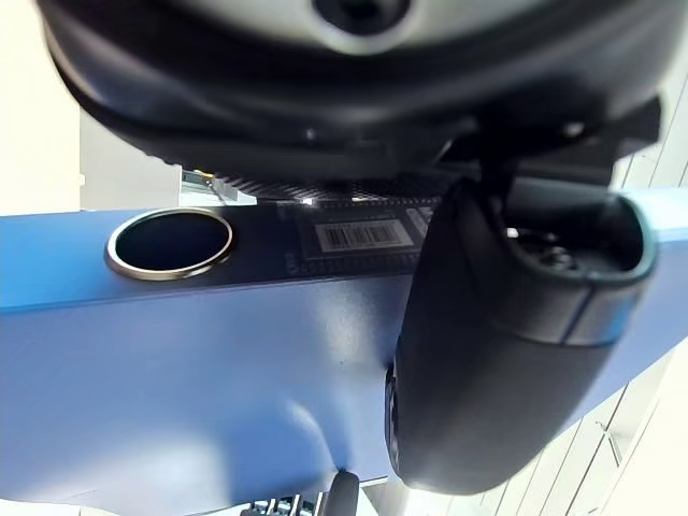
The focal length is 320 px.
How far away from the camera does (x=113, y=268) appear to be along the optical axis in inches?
2.76

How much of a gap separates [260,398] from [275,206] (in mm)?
58

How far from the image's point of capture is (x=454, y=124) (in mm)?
47

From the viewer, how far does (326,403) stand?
0.109m

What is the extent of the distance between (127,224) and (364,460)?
0.457 ft

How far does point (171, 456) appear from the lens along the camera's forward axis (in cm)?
11.0

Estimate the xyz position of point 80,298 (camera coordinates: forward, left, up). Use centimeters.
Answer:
(6.6, 5.7, -0.5)

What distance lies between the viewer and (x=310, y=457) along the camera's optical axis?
13.6 centimetres

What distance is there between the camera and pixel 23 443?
0.087 m

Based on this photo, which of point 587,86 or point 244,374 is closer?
point 587,86

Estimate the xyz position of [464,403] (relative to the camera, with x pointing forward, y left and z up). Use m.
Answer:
(0.056, -0.019, -0.023)

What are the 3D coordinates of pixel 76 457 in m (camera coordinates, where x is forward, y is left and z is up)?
(0.098, 0.087, -0.057)

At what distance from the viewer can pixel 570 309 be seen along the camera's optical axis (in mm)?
41

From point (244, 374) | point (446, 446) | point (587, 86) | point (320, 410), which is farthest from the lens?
point (320, 410)

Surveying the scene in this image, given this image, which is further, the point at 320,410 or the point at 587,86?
the point at 320,410

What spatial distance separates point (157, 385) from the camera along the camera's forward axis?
0.277 ft

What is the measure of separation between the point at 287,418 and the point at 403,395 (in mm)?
58

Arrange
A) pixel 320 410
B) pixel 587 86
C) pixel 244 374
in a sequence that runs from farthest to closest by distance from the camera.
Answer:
pixel 320 410 → pixel 244 374 → pixel 587 86

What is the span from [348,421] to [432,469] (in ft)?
0.184

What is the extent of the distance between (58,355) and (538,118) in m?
0.104

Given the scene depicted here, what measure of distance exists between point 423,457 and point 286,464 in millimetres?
90

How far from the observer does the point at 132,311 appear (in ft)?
0.226

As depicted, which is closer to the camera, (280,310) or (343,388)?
(280,310)
